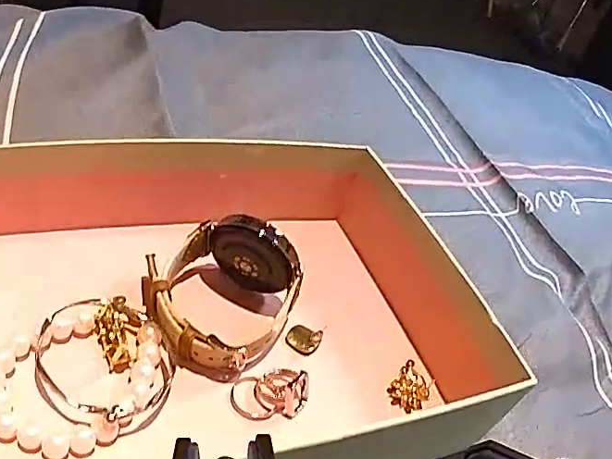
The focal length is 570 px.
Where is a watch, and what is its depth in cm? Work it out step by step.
Pixel: (256, 257)
Endpoints: (162, 332), (295, 252)
Apparent size = √((295 - 162)² + (332 - 252)²) = 155 px
Actual size ≈ 6.2 cm
Distance from the camera = focal length × actual size / apparent size = 570 × 6.2 / 155 = 22.8 cm
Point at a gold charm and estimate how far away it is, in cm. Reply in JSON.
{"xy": [410, 387], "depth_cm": 23.4}
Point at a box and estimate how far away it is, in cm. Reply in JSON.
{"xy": [44, 224], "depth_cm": 24.6}
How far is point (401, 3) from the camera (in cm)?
215.8
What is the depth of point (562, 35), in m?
2.249
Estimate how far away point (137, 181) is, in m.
0.245
